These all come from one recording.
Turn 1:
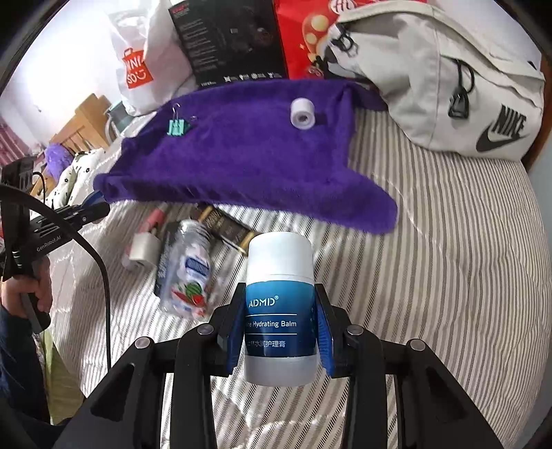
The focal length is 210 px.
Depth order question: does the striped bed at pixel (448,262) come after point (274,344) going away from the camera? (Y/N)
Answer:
Y
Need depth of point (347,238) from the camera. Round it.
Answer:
17 cm
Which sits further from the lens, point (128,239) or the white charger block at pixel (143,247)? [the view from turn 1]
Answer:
point (128,239)
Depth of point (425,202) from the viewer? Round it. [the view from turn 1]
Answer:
17 cm
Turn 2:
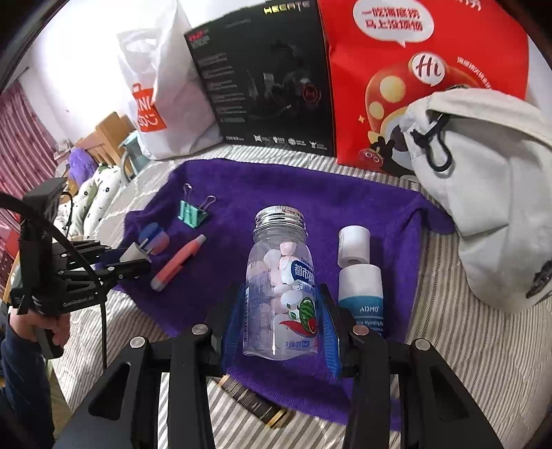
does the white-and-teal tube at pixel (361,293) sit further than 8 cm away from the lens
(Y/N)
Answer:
Y
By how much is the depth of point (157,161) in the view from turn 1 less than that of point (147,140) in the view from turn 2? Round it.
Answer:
7 cm
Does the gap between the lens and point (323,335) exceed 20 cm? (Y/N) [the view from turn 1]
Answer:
N
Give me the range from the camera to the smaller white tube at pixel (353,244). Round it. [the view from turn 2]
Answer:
17 cm
